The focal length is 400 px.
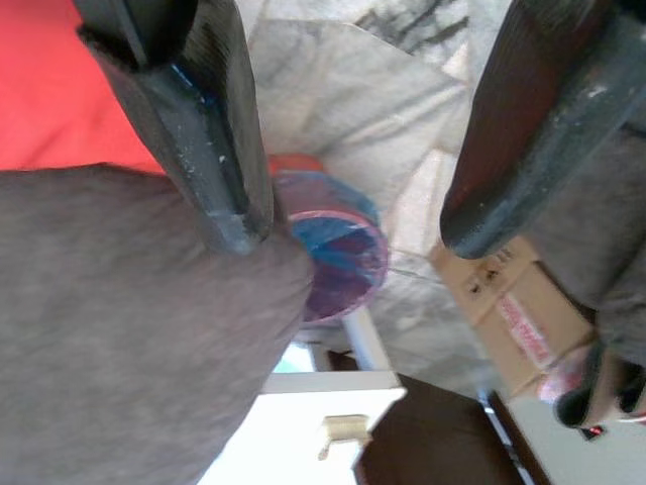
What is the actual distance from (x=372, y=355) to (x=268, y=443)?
0.297m

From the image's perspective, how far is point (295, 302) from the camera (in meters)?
0.290

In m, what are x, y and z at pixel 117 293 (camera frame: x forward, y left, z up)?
(0.232, 0.122, -0.027)

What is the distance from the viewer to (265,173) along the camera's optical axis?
9.4 centimetres

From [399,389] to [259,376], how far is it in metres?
0.612

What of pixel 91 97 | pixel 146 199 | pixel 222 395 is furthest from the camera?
pixel 222 395

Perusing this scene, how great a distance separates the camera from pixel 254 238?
0.298ft

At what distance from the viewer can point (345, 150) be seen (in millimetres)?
836

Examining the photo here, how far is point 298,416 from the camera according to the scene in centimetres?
81.8

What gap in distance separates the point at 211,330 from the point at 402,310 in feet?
3.440

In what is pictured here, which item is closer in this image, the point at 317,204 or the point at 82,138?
the point at 82,138

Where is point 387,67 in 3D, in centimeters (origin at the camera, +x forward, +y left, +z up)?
(74.0, -11.5, 34.0)

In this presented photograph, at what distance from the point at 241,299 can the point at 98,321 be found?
0.086m

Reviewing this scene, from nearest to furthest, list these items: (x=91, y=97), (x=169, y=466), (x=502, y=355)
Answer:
(x=91, y=97)
(x=169, y=466)
(x=502, y=355)

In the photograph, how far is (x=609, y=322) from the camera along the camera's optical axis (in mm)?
505

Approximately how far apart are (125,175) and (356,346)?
2.533 ft

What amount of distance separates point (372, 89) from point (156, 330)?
25.89 inches

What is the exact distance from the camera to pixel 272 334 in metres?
0.290

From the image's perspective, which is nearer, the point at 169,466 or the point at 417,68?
the point at 169,466

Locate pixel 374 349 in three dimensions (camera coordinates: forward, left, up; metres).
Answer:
(0.922, -0.114, -0.235)

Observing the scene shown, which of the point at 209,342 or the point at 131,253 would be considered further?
the point at 209,342

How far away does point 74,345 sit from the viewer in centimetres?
24.3

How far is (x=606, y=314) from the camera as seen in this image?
0.510m
